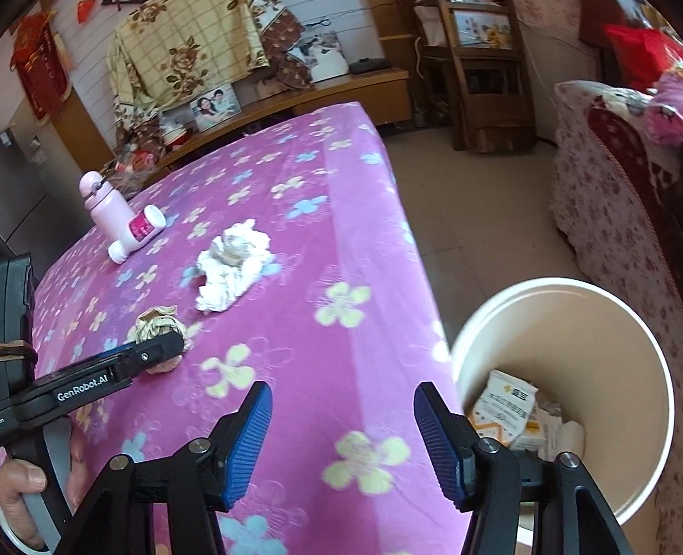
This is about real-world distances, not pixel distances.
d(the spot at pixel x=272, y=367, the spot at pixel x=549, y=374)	0.391 metres
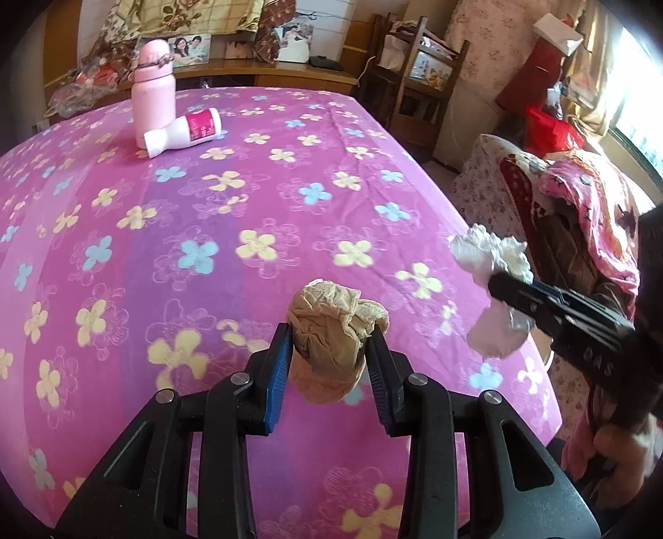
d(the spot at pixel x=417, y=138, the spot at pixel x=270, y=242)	1.427 metres
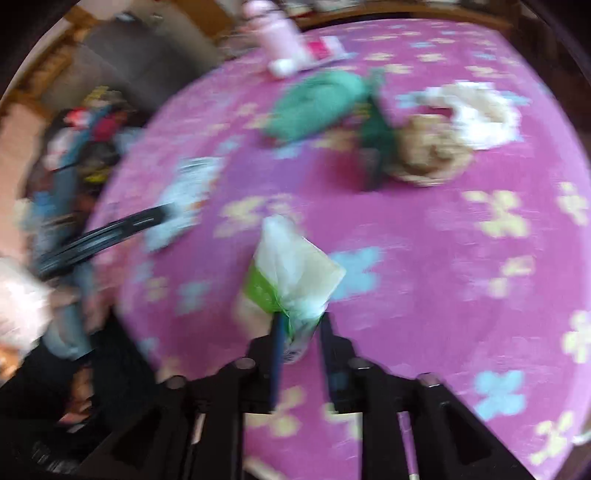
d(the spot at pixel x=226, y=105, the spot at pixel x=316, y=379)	0.479 metres
